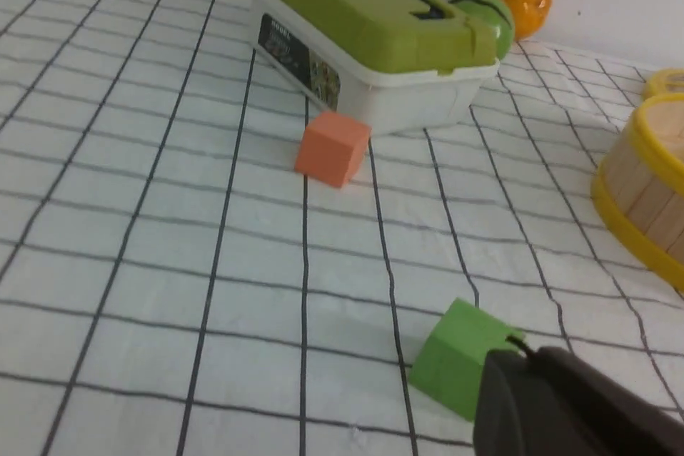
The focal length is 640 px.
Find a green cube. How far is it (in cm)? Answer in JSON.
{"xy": [456, 355], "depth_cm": 28.0}
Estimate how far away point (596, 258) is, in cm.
42.2
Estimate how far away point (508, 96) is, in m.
0.616
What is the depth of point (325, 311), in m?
0.330
